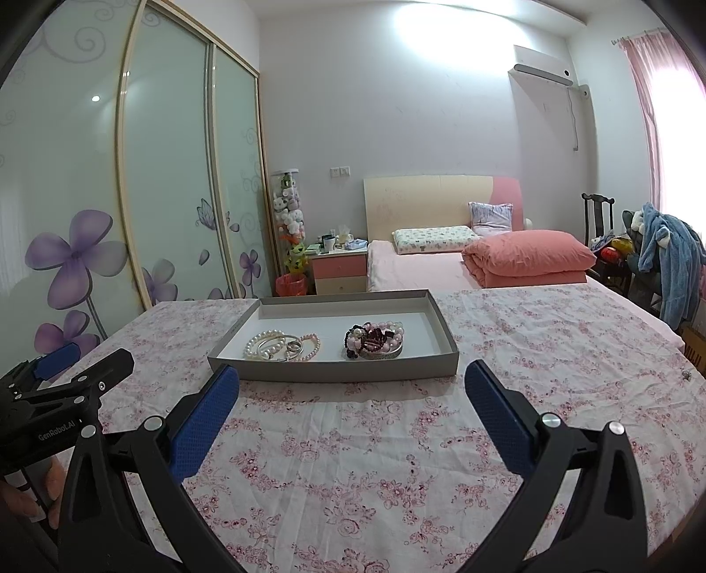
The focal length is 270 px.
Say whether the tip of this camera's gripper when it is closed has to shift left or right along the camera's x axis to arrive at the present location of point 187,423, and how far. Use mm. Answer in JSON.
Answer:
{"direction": "left", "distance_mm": 53}

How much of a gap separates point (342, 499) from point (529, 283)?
134.3cm

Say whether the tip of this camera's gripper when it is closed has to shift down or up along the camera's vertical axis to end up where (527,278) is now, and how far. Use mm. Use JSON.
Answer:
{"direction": "up", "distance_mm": 73}

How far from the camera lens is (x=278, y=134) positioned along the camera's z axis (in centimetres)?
214.8

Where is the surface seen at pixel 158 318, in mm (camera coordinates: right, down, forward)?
(-477, 79, 541)

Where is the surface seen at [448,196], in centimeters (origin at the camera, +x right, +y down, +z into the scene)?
(82.8, -78.1, 217.7)

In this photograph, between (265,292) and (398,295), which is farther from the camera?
(265,292)

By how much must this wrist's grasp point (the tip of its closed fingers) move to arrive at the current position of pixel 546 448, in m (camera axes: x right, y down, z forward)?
(0.050, 0.007, -0.080)

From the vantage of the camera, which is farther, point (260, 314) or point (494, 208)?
point (494, 208)

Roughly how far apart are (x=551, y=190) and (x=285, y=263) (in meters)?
2.718

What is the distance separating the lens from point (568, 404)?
0.212 metres

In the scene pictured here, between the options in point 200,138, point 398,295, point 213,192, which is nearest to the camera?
point 398,295

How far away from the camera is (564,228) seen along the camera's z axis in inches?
86.33

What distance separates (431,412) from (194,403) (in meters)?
0.244

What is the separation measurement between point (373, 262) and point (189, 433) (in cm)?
180.9

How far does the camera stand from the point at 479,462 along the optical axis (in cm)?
18.4

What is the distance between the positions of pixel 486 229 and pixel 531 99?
1.578 meters

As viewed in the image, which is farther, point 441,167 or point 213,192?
point 441,167

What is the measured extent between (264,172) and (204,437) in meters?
2.551

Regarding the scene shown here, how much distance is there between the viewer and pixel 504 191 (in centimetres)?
210.3

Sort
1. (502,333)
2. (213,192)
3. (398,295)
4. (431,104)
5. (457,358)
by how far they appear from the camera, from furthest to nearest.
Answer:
1. (431,104)
2. (213,192)
3. (398,295)
4. (502,333)
5. (457,358)

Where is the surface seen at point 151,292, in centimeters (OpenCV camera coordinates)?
(-89.4, 2.8, 96.8)

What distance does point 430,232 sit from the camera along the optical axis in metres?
2.071

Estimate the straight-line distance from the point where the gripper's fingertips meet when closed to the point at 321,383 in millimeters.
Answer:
211

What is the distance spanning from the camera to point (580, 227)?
215.7cm

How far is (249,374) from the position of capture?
322 millimetres

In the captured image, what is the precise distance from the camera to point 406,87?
1.929 metres
